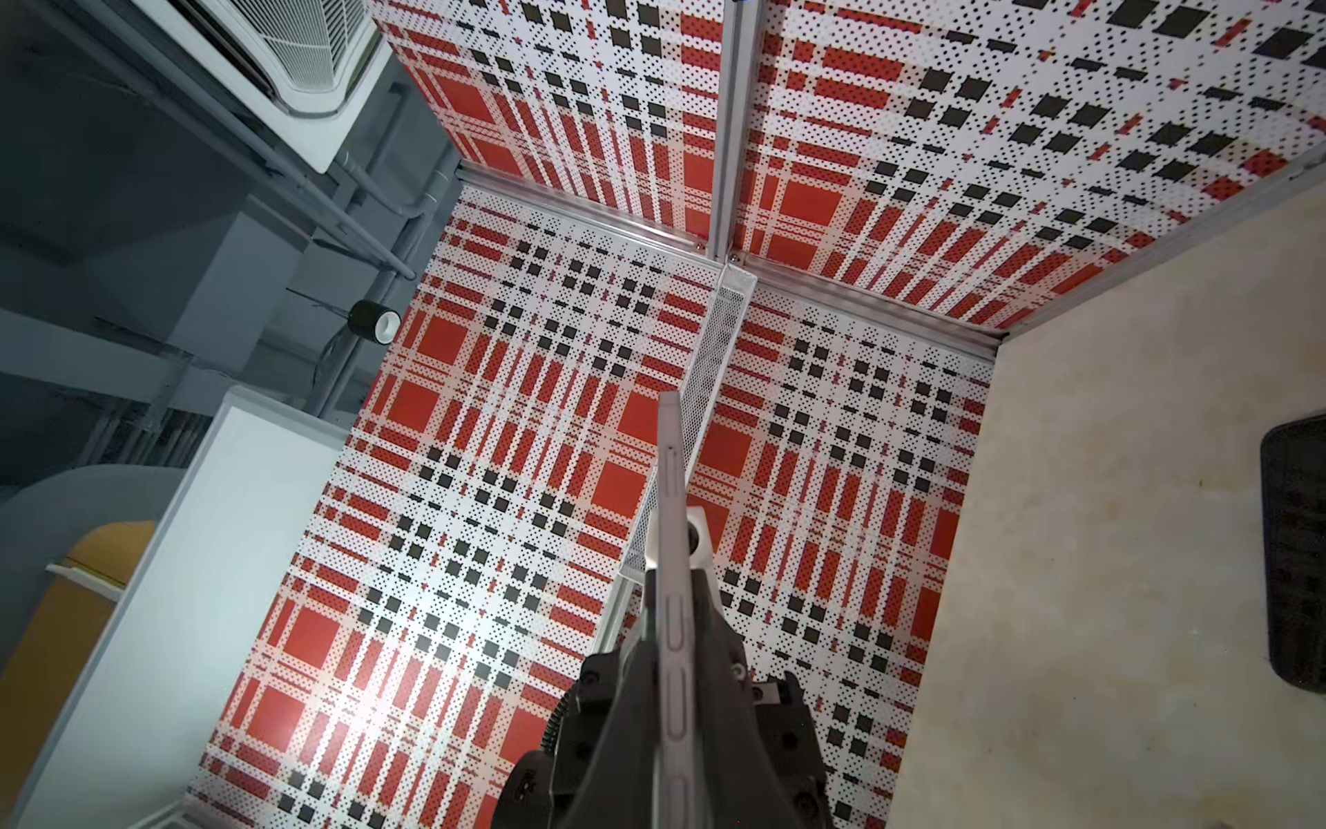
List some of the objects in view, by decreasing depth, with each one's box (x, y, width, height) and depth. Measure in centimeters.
1. white air conditioner: [132, 0, 259, 172], 163.5 cm
2. white board: [12, 387, 335, 442], 73.4 cm

